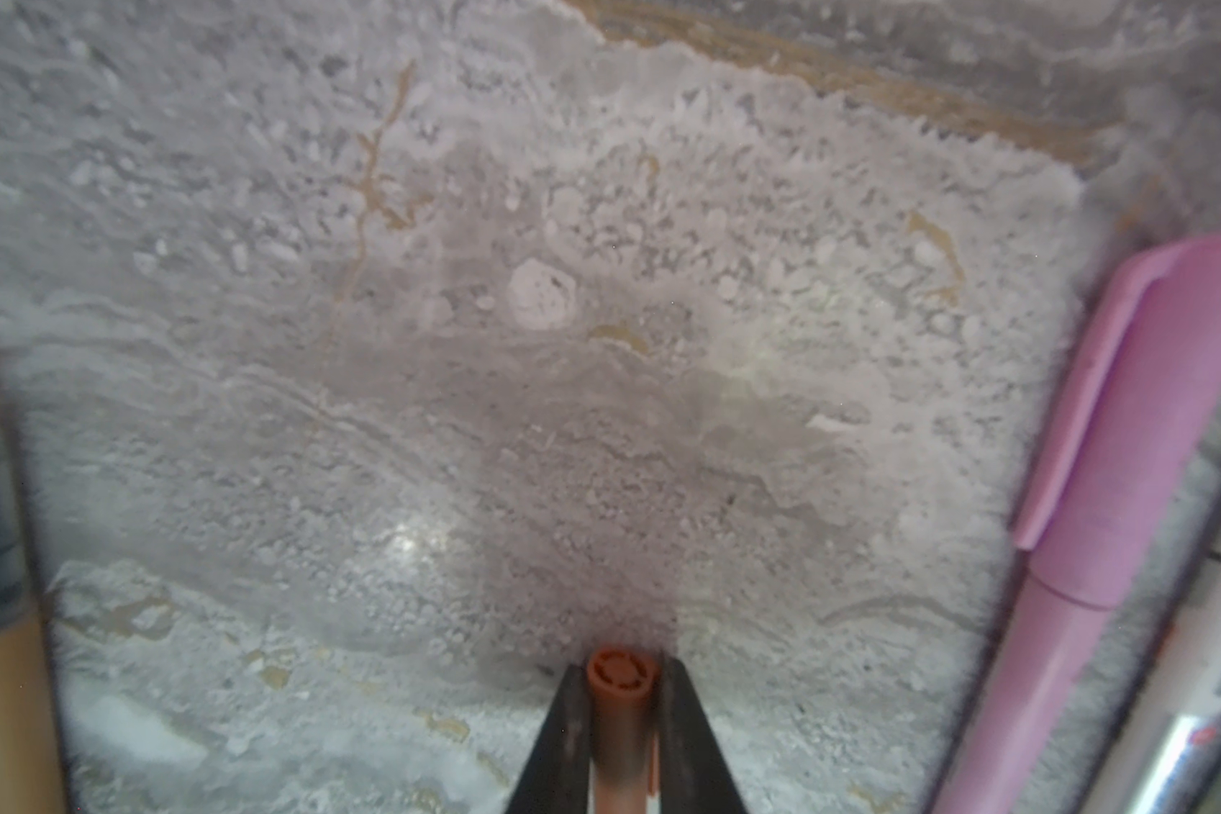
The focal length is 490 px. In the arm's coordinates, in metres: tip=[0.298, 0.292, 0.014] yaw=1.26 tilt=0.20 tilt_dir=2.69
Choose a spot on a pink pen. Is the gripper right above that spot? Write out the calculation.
Pink pen: pixel (1176, 316)
Spot straight below the gripper: (616, 688)
Error right in the image ≈ 0.086 m
Error up in the image ≈ 0.068 m
Image right, in the arm's axes = (cos(yaw), sin(yaw)) = (cos(1.26), sin(1.26)) = (0.306, 0.952)
Image up, in the arm's axes = (-sin(yaw), cos(yaw)) = (-0.952, 0.306)
Move = error right · image right + error up · image up = 0.086 · (0.306, 0.952) + 0.068 · (-0.952, 0.306) = (-0.038, 0.103) m
Goal = tip + move = (0.298, 0.292) + (-0.038, 0.103) = (0.260, 0.395) m
Length of the move = √((-0.038)² + 0.103²) = 0.110 m
Lined up (within 0.02 m)? 0.110 ≥ 0.02, so no
